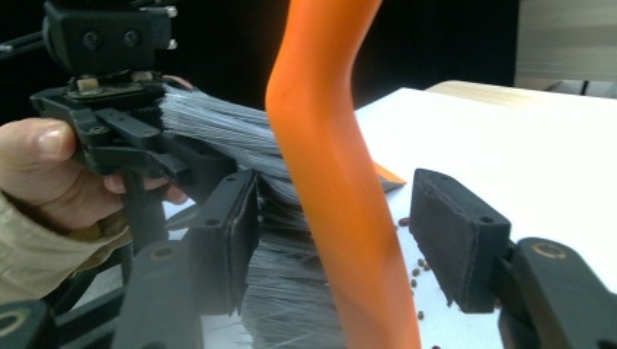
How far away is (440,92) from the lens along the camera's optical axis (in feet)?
1.861

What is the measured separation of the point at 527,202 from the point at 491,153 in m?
0.089

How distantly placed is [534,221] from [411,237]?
9.3 cm

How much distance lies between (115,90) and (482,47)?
125.7 centimetres

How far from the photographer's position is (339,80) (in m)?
0.076

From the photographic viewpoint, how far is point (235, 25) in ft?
2.999

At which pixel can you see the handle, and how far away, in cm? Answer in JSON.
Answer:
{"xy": [328, 166], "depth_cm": 7.5}

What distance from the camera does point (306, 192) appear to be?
79 mm

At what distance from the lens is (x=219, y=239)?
0.064 meters

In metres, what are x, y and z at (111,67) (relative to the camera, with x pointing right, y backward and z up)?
(-0.112, -0.178, 0.060)

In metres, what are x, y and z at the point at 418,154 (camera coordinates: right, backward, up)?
(0.134, -0.382, 0.023)

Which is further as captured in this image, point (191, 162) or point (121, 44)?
point (121, 44)

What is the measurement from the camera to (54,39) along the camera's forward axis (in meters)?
0.161

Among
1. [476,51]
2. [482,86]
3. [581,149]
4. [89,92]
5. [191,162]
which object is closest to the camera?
[191,162]

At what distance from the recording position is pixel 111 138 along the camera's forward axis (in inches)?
5.71

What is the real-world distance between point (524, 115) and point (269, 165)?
0.384 metres

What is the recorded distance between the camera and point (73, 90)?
169mm

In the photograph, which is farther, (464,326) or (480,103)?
(480,103)
